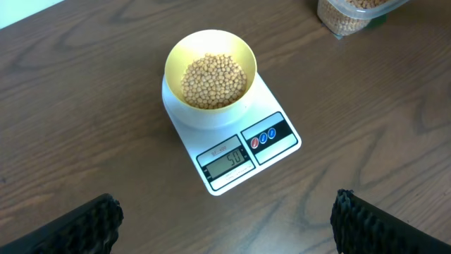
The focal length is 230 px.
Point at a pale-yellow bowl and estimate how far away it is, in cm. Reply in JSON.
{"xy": [215, 41], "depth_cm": 32.7}
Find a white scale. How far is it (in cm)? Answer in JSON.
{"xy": [234, 150], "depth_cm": 32.7}
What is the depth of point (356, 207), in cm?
8.6
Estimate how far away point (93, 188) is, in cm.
33.5
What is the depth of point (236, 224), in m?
0.313
